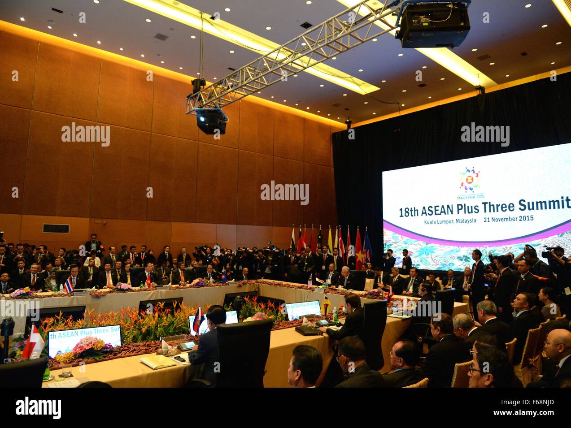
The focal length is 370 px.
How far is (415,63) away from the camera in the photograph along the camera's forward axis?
963 cm

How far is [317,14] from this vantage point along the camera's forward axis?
7.70 meters

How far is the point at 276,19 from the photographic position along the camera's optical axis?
25.8ft

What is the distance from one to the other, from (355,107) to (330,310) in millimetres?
9122

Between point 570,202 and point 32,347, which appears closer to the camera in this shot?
point 32,347

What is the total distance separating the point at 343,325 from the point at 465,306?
2925mm

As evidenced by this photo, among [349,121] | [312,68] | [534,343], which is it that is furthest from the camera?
[349,121]

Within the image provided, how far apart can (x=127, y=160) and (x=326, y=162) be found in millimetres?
7809

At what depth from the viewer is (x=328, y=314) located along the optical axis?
4.64m

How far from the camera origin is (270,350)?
3.28 metres

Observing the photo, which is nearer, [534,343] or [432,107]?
[534,343]

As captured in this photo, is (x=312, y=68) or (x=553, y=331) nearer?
(x=553, y=331)

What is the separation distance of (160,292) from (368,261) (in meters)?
7.77

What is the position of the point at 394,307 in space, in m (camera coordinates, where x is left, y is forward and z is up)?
(-1.50, 5.13, -1.28)

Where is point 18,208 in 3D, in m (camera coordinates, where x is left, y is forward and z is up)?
(6.39, 8.97, 0.13)

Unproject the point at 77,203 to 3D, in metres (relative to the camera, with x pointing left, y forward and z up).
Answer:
(5.40, 9.73, 0.28)

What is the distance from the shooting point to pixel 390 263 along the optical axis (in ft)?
35.0

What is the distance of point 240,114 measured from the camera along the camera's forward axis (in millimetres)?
12865

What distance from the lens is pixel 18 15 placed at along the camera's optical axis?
26.9 ft

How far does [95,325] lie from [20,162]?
23.7ft

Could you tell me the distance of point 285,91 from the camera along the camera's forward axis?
38.9 ft

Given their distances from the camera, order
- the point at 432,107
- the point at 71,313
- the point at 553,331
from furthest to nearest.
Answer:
the point at 432,107
the point at 71,313
the point at 553,331

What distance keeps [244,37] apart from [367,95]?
478 cm
